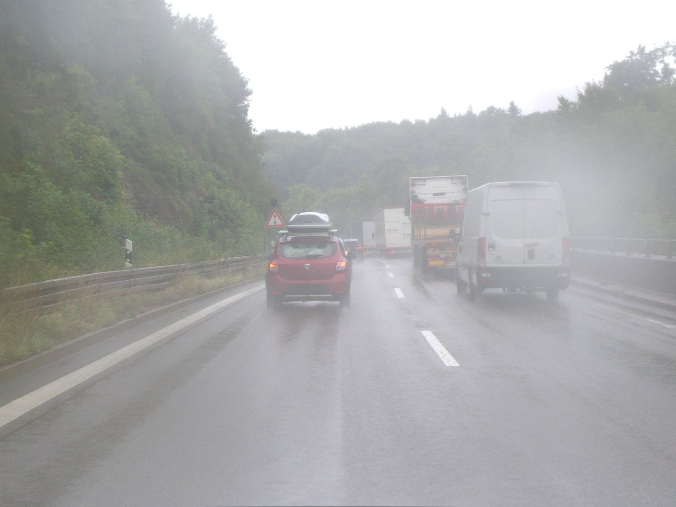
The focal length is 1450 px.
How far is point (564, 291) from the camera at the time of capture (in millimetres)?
29714

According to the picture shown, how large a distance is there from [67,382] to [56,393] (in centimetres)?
92

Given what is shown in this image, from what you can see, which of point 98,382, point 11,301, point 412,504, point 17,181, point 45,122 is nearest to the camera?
point 412,504

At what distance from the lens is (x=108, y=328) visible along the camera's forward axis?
21.3 meters

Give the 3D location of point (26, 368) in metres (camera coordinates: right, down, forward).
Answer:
(-3.31, 1.21, 15.36)

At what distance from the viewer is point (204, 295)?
109 ft

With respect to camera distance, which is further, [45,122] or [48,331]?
[45,122]

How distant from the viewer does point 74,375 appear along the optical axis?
15.5m

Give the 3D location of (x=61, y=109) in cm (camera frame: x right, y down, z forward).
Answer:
(-836, -433, 4367)

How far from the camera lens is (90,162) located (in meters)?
48.6

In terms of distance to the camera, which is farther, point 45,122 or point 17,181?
point 45,122

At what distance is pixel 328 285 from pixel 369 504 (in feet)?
65.6

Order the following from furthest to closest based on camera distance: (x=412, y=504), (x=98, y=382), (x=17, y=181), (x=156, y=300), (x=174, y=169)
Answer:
(x=174, y=169)
(x=17, y=181)
(x=156, y=300)
(x=98, y=382)
(x=412, y=504)

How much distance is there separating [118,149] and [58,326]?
129 feet

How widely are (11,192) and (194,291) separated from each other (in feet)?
15.8

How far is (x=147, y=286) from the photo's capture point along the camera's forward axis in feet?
94.6

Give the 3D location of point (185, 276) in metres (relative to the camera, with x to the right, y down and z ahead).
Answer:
(-3.68, 0.56, 34.89)

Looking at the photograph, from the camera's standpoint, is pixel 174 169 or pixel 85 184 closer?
pixel 85 184

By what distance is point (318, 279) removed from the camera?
92.4ft

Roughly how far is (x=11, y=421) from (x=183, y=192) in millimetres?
63789

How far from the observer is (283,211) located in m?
79.4

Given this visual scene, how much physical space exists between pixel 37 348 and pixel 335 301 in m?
12.7

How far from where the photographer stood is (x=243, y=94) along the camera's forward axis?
79048 millimetres
